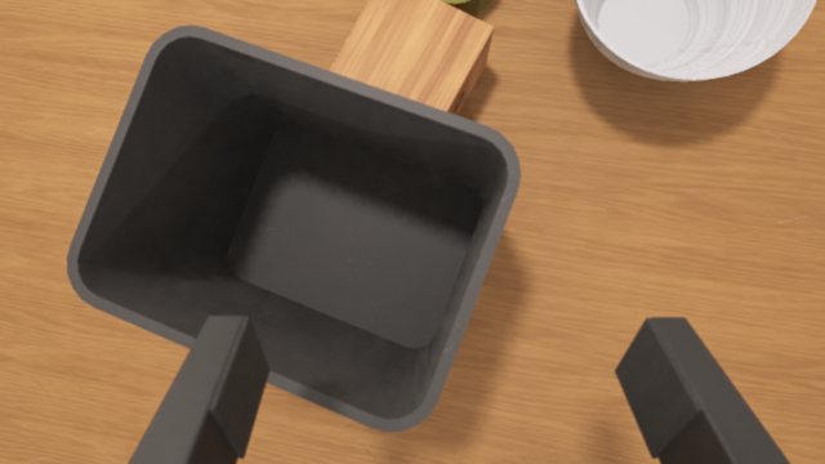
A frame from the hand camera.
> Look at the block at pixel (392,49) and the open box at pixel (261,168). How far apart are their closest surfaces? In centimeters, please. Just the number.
0.9
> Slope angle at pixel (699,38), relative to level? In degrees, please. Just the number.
54
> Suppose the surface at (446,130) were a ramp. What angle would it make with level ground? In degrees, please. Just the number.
89
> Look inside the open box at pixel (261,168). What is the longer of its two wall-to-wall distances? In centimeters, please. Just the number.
14.4
